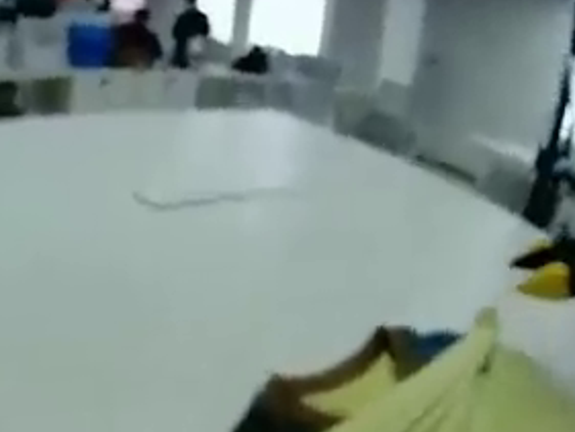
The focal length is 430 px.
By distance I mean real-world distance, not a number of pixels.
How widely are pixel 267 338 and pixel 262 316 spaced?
30 mm

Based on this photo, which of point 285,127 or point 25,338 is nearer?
point 25,338

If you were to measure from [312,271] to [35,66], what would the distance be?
7.388 ft

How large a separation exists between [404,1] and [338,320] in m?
4.571

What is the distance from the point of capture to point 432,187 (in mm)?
887

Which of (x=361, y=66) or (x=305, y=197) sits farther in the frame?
(x=361, y=66)

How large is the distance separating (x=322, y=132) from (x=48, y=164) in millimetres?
770

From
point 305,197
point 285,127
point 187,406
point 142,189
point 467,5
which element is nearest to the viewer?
point 187,406

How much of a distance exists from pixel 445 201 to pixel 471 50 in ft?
14.649

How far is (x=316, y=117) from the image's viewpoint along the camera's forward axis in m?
2.765

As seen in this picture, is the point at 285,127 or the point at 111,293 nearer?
the point at 111,293

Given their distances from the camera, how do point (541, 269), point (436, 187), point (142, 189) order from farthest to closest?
point (436, 187), point (142, 189), point (541, 269)

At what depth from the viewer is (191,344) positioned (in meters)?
0.295

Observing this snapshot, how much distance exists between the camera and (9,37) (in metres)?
1.791

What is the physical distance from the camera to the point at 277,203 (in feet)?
1.960

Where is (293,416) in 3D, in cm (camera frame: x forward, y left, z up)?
(24.2, -0.8, -11.8)

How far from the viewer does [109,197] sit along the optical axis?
0.512 m

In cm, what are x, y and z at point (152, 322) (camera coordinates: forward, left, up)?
(30.9, 10.1, -8.0)

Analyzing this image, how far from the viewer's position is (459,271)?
525 mm

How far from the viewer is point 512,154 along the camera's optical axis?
2.182 meters

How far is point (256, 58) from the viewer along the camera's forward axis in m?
3.091

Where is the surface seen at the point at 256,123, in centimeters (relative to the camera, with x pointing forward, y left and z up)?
(111.7, 7.2, 23.9)

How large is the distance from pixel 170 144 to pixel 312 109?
2.110m
